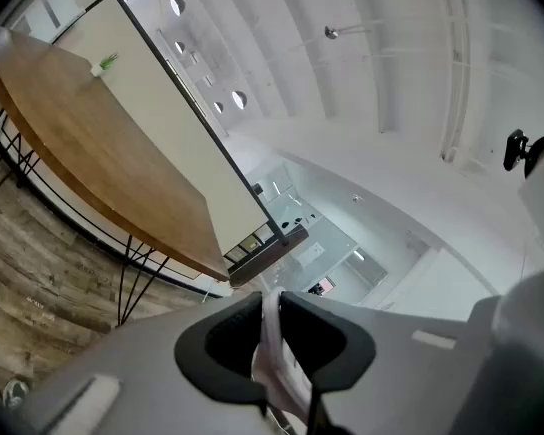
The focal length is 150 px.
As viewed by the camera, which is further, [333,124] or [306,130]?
[306,130]

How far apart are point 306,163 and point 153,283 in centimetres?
280.7

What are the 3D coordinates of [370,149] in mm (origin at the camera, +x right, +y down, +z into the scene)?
(1589, -1116, 2069)

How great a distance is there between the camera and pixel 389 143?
194.7cm

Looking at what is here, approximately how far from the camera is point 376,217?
3.356 metres

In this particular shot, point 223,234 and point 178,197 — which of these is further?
point 223,234

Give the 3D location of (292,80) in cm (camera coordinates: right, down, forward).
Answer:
(50.4, -356.8, 312.2)

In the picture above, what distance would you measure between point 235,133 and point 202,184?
6.178 m

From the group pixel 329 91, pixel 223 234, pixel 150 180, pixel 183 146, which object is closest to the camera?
pixel 150 180

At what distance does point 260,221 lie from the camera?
4.100ft

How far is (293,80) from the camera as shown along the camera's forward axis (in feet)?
10.176

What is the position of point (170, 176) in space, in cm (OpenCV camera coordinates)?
(-43.9, -17.9, 57.7)

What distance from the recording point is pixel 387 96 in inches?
70.33

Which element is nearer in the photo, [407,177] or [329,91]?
[407,177]

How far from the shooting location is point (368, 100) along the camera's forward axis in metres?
2.088

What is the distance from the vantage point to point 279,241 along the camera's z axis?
1704 mm

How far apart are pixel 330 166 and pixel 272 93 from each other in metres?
3.507

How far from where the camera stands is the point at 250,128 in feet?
17.496

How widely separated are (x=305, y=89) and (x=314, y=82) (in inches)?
16.09

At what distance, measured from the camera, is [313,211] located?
433.1 centimetres

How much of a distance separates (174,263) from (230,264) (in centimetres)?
61.9

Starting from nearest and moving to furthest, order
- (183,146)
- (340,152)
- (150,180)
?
1. (150,180)
2. (183,146)
3. (340,152)

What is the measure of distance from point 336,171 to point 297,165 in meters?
2.292
